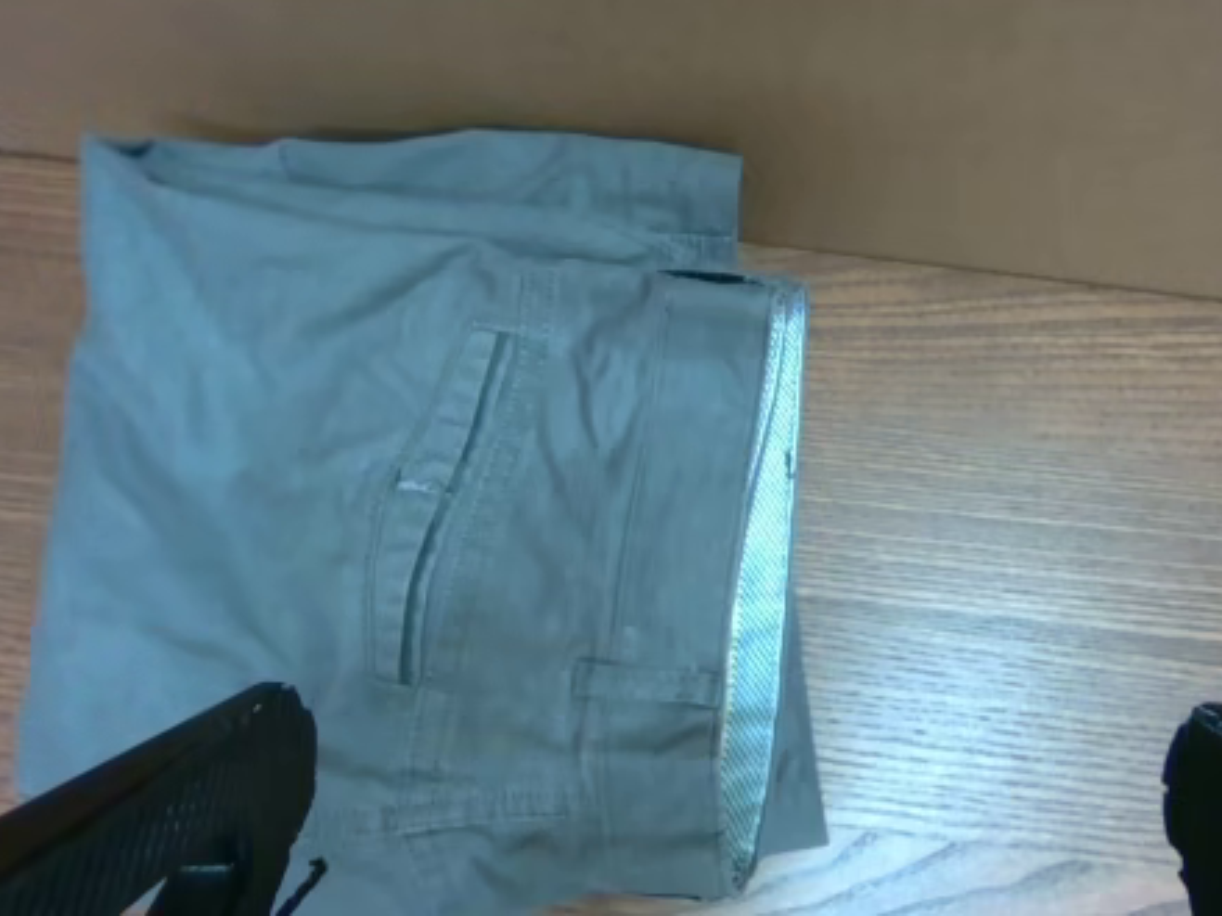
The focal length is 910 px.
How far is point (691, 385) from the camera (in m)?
0.32
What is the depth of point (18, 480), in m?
0.39
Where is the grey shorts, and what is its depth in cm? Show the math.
Position in the image: (430, 416)
Opposite edges: (51, 533), (791, 516)
Size in the image = √((791 - 51)² + (533 - 516)²) = 740 px
Real size ≈ 25.3 cm
Distance from the camera = focal length × real size / size in the image = 910 × 25.3 / 740 = 31.1 cm
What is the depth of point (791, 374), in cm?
33.0
